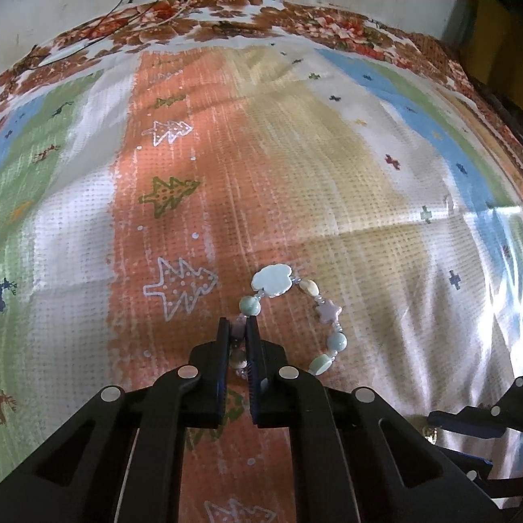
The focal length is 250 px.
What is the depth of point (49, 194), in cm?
15.3
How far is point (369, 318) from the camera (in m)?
0.124
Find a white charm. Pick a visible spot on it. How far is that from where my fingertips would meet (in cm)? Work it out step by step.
Where the fingertips would meet: pixel (236, 330), depth ~ 13.1 cm
White charm: pixel (273, 278), depth ~ 13.3 cm
Forward = object depth - fingertip depth = 13.3 - 13.1 = 0.2 cm
Right of the fingertips ~ 2.0 cm
Down from the fingertips ~ -2.8 cm
Straight-line distance = sqrt(forward**2 + right**2 + down**2) = sqrt(0.2**2 + 2.0**2 + (-2.8)**2) = 3.4 cm
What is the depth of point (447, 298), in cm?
12.7
